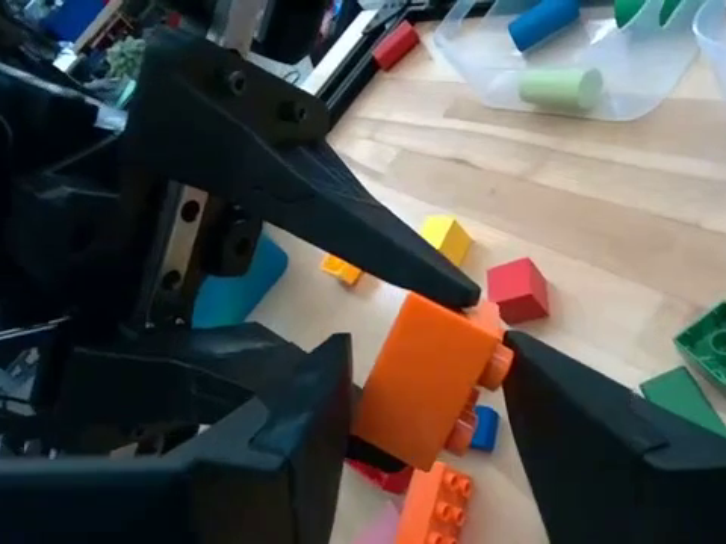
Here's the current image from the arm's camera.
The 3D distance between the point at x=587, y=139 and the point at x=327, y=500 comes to 37.4 cm.
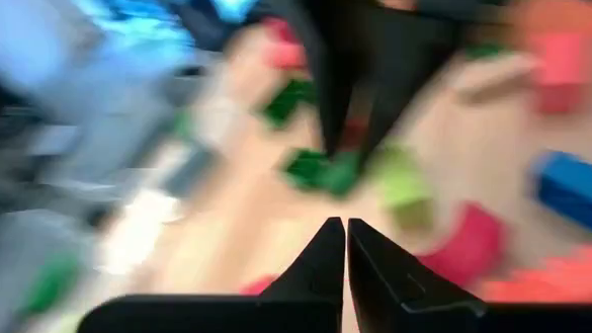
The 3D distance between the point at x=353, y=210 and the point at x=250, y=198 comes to 11.0 cm.
